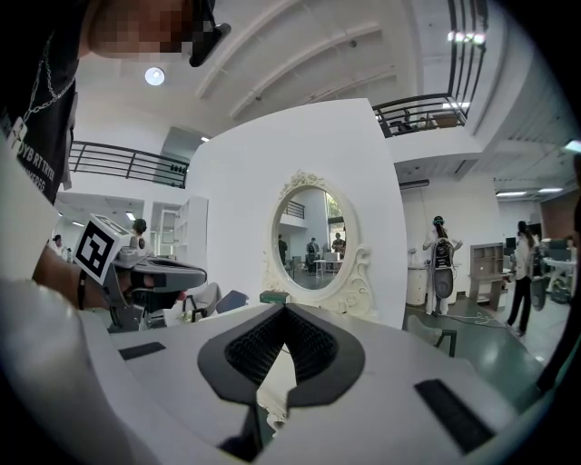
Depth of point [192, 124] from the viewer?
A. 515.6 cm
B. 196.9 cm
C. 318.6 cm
C
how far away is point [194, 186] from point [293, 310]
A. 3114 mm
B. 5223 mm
A
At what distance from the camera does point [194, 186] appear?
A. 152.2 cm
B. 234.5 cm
B
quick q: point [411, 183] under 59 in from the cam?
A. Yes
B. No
B
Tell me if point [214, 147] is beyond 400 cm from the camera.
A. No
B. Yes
A
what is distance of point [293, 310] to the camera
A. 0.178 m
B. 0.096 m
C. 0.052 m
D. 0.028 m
B
